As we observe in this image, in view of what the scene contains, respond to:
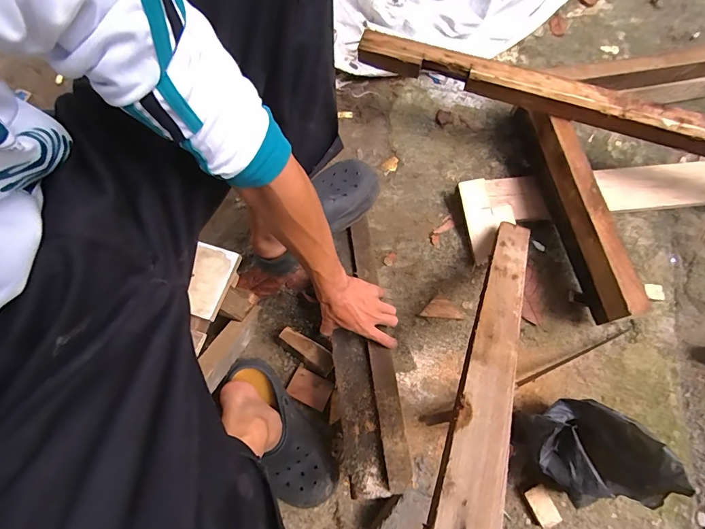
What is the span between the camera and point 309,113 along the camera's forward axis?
1.658 feet

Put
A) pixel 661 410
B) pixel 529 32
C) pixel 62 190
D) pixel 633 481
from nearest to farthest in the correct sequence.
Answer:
1. pixel 62 190
2. pixel 633 481
3. pixel 661 410
4. pixel 529 32

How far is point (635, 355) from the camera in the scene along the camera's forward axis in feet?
2.448

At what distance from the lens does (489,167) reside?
87.3 cm

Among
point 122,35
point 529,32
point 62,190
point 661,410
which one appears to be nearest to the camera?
point 122,35

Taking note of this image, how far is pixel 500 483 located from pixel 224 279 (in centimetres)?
41.7

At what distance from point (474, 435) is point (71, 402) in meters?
0.378

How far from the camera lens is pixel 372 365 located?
2.071ft

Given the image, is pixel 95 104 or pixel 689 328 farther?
pixel 689 328

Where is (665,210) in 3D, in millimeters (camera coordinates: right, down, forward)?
(685, -118, 838)

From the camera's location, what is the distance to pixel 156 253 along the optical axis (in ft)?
1.372

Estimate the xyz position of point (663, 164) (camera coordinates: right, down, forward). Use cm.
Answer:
(70.0, -22.5, 86.2)

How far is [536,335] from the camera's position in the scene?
758 millimetres

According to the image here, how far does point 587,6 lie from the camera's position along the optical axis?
102.7cm

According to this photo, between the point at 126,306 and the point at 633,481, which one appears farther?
the point at 633,481

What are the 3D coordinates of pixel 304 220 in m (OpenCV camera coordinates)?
(-0.054, -0.049, 0.432)

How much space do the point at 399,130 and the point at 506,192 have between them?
28.6 centimetres

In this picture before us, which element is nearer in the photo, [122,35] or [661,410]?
[122,35]

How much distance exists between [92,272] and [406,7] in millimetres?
1002

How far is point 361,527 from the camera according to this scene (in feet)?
2.169

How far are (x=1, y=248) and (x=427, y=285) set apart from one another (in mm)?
661

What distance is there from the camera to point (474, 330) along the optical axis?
1.711 ft

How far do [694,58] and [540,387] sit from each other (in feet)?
2.575
